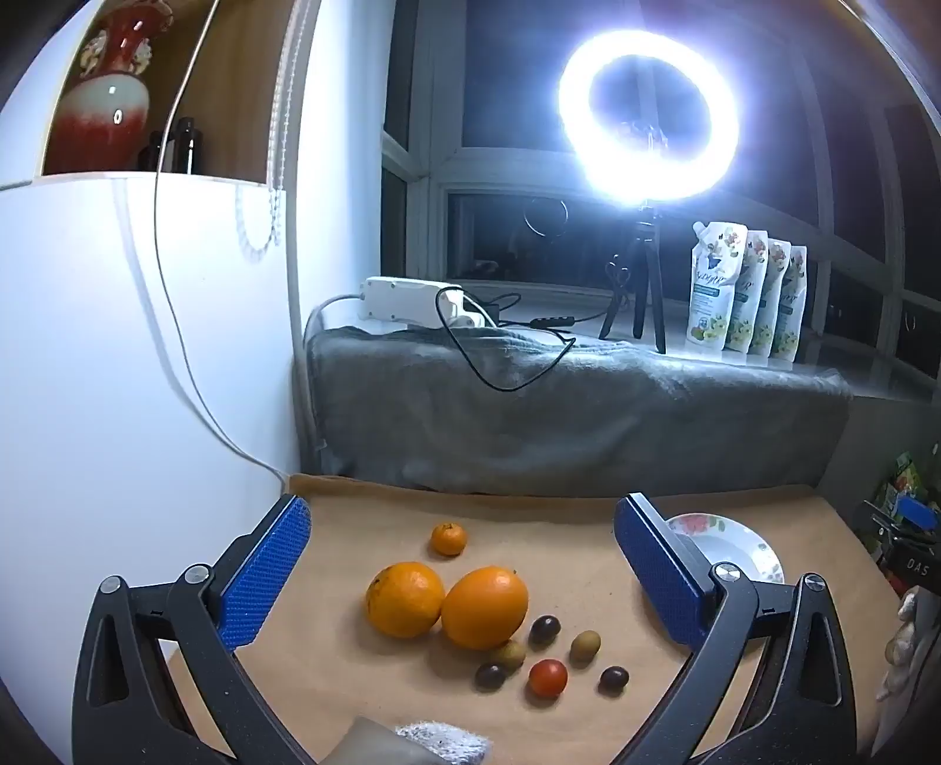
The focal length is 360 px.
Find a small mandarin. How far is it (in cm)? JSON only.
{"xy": [449, 539], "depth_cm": 35.4}
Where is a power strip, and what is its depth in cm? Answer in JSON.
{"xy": [412, 300], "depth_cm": 40.4}
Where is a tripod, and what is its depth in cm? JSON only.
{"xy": [641, 275], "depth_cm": 44.7}
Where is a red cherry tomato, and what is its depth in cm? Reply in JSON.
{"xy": [547, 677], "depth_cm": 20.3}
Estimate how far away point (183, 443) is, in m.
0.24
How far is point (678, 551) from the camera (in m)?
0.07
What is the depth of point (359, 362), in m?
0.41
